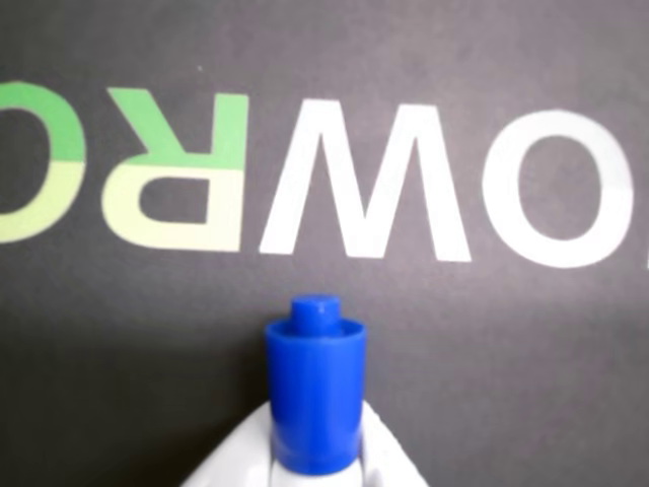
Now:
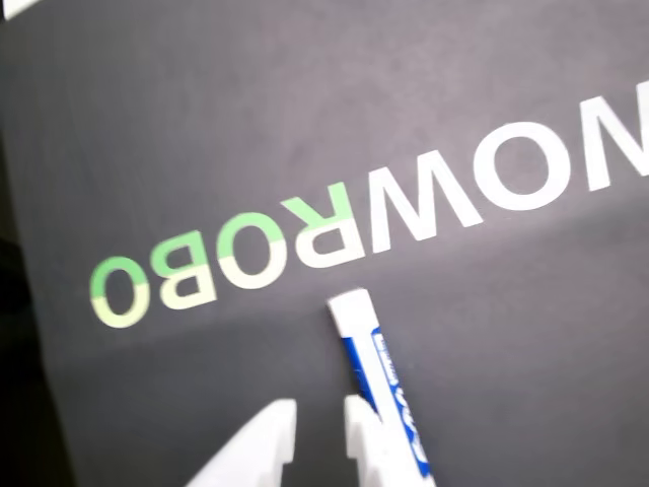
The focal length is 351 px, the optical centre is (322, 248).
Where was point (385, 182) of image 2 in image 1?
[328, 127]
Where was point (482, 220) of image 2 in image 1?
[470, 258]
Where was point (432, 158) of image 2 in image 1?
[423, 119]
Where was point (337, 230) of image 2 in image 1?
[202, 184]
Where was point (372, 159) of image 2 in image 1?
[314, 80]
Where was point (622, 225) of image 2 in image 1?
out of view
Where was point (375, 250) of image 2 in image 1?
[263, 246]
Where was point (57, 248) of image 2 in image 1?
out of view
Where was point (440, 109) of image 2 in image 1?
[463, 39]
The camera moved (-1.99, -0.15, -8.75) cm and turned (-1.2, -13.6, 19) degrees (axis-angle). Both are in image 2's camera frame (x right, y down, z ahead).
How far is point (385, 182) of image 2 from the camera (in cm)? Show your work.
Match in image 1: (328, 127)
Lens distortion: small
With the camera's turn undone = (328, 127) rotated by (1.2, 13.6, -19) degrees = (369, 107)
Disparity in y = 107 - 182 = -75 px
Pixels from centre = 107 - 248 = -141 px
Depth = (focal length · move down - pixels from centre · move ahead) / disparity = (351 · (-0.15) - (-141) · (-8.75)) / (-75) = (-52.65 - 1233.75) / (-75) = -1286.4 / (-75) = 17.2 cm
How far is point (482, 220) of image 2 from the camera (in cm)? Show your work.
Match in image 1: (470, 258)
Lens distortion: small
With the camera's turn undone = (470, 258) rotated by (1.2, 13.6, -19) degrees = (573, 181)
Disparity in x = 573 - 482 = 91 px
Pixels from centre = 573 - 322 = 251 px
Depth = (focal length · move right - pixels from centre · move ahead) / disparity = (351 · (-1.99) - 251 · (-8.75)) / 91 = (-698.49 - (-2196.25)) / 91 = 1497.76 / 91 = 16.5 cm
